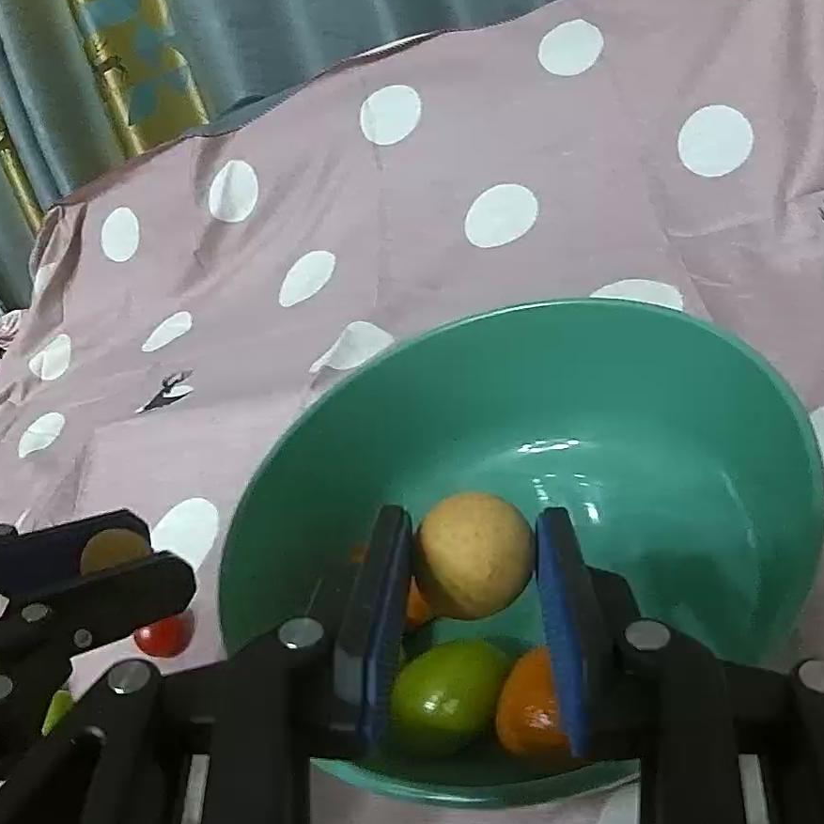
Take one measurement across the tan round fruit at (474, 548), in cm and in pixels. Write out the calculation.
Physical span ≈ 2.6 cm
Endpoints: (473, 491), (476, 619)
Span in the image = √((476 - 473)² + (619 - 491)²) = 128 px
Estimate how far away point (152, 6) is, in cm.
80.1
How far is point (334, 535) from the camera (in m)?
0.245
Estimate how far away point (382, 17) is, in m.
0.834
